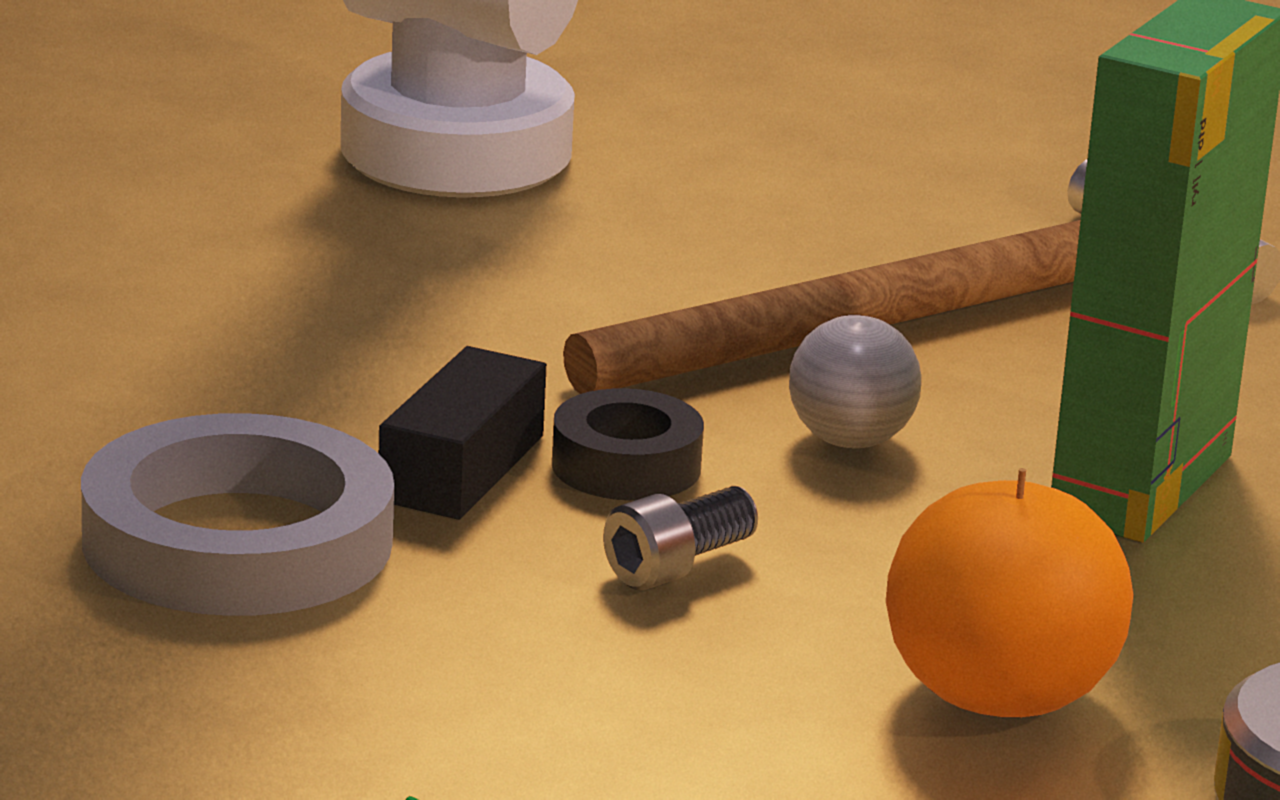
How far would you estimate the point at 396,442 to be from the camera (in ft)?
4.524

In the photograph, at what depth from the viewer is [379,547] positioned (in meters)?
1.338

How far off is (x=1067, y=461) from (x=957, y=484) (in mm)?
51

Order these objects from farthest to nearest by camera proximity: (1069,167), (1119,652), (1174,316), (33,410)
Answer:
(1069,167), (33,410), (1174,316), (1119,652)

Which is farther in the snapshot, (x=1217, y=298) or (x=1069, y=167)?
(x=1069, y=167)

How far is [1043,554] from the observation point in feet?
4.049

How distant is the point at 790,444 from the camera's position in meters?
1.454

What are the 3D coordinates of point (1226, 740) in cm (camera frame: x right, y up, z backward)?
(18.7, -10.9, -121.4)

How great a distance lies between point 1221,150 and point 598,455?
251 mm

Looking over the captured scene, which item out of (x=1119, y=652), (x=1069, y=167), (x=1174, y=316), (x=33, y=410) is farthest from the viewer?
(x=1069, y=167)

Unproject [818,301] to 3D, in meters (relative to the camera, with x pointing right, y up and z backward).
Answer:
(0.071, 0.039, -1.523)

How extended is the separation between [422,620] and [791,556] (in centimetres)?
14.3

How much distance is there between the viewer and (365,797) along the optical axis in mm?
1207

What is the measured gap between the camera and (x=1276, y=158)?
1.751m

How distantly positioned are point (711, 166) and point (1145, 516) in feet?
1.251

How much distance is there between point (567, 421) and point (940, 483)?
0.142m

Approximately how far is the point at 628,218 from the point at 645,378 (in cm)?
17.6

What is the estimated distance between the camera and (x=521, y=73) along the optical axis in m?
1.673

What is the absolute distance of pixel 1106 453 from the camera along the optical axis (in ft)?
4.552

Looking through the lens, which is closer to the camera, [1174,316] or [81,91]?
[1174,316]

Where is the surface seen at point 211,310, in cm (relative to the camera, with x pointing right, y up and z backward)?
(-17.3, 3.6, -153.7)

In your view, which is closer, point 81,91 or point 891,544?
point 891,544

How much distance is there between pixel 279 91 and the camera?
1.762m
